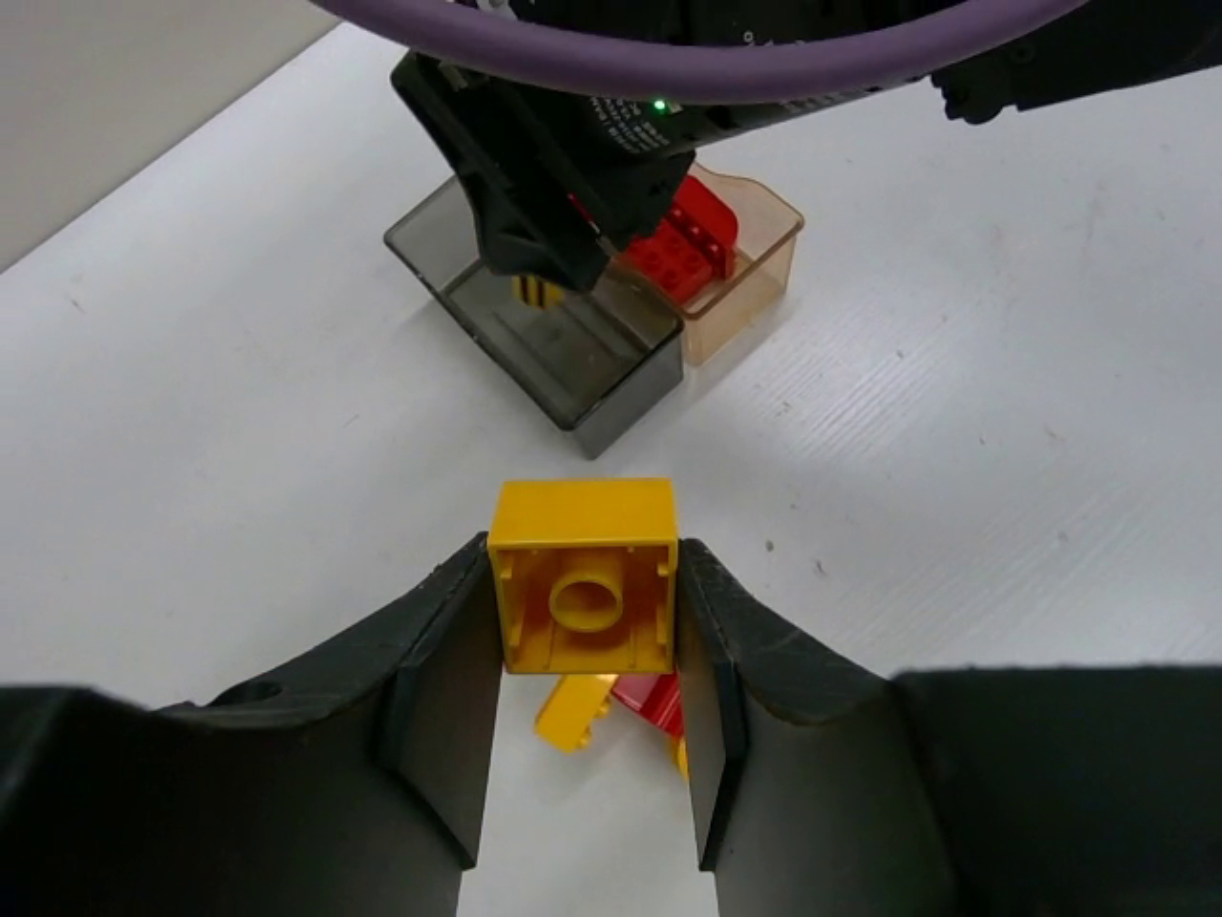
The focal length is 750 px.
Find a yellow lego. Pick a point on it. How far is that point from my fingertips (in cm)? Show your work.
Where the fingertips would meet: pixel (586, 550), depth ≈ 14.9 cm
Yellow lego: pixel (583, 553), depth ≈ 13.0 cm
Forward = object depth - fingertip depth = 13.0 - 14.9 = -1.9 cm
Right of the fingertips ≈ 0.0 cm
Down from the fingertips ≈ -0.2 cm
Straight-line distance = √(forward² + right² + down²) = √((-1.9)² + 0.0² + (-0.2)²) = 1.9 cm
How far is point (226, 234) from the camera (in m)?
0.50
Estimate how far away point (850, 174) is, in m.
0.44
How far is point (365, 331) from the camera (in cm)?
45.9
